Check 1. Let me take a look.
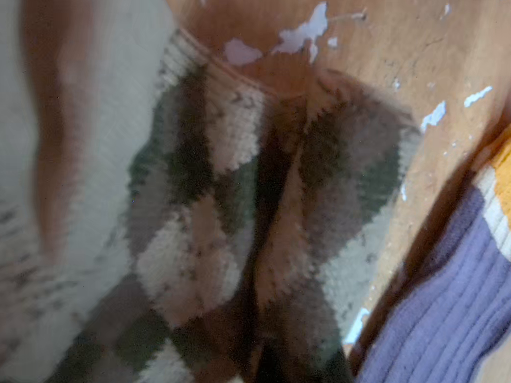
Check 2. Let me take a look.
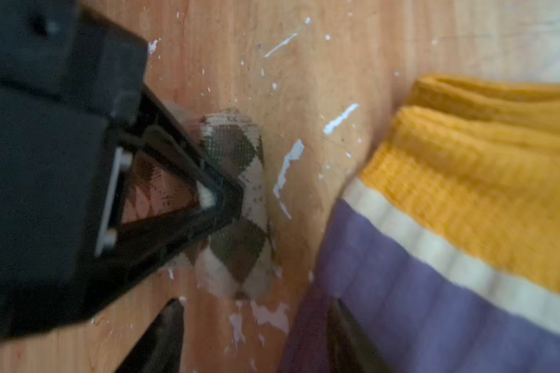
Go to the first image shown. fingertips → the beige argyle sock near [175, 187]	5.5cm
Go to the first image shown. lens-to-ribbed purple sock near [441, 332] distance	14.6cm
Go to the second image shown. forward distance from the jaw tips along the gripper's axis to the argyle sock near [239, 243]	3.8cm
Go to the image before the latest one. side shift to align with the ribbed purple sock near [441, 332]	6.5cm right
